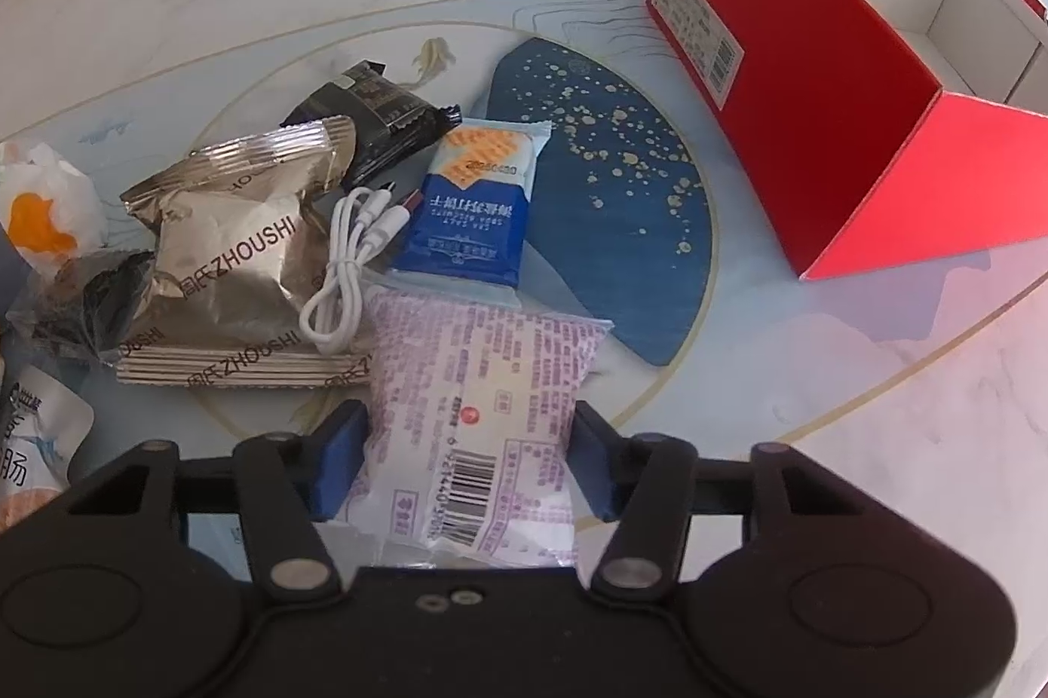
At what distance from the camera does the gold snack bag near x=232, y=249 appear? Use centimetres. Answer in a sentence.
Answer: From the lens, the gold snack bag near x=232, y=249 is about 17.6 cm away.
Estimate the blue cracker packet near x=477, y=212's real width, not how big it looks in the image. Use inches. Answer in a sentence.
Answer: The estimated width of the blue cracker packet near x=477, y=212 is 1.7 in.
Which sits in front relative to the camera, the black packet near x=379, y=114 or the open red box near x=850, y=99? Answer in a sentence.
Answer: In this photo, of the black packet near x=379, y=114 and the open red box near x=850, y=99, the one closer to the camera is the open red box.
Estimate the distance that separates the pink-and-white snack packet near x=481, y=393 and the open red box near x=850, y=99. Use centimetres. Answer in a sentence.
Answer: The distance of the pink-and-white snack packet near x=481, y=393 from the open red box near x=850, y=99 is about 16.0 cm.
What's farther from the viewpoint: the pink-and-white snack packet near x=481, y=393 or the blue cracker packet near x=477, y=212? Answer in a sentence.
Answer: Between the pink-and-white snack packet near x=481, y=393 and the blue cracker packet near x=477, y=212, the one lying at greater depth is the blue cracker packet.
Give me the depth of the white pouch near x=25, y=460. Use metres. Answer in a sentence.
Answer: The distance between the lens and the white pouch near x=25, y=460 is 0.158 m.
